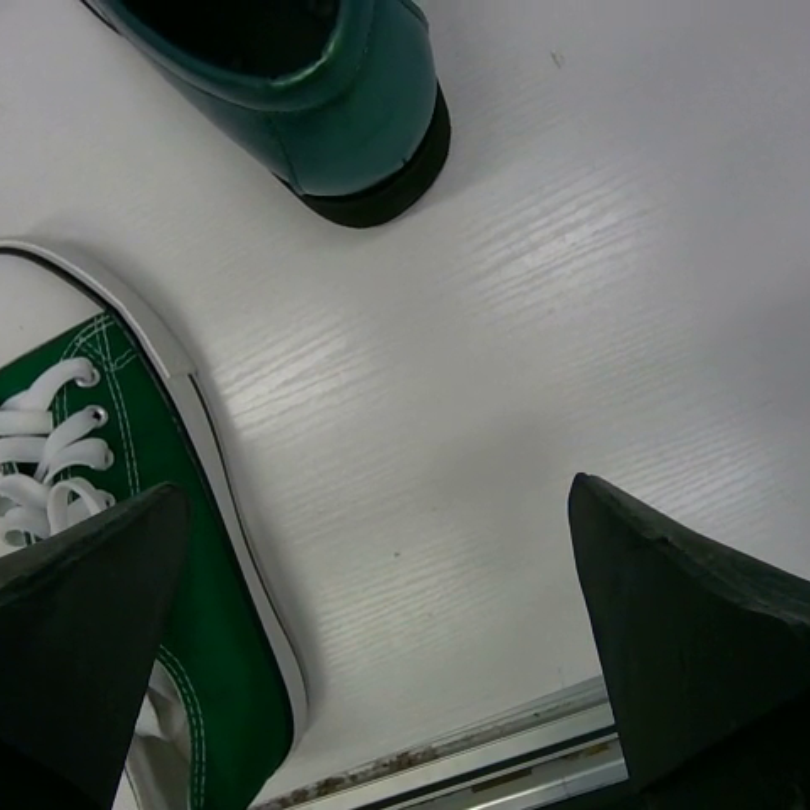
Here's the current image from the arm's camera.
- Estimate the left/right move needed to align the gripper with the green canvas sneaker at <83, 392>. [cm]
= left: 12.1
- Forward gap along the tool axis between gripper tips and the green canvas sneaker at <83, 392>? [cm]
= 9.5
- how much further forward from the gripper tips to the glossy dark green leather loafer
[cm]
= 10.7
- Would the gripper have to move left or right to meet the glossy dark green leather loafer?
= left
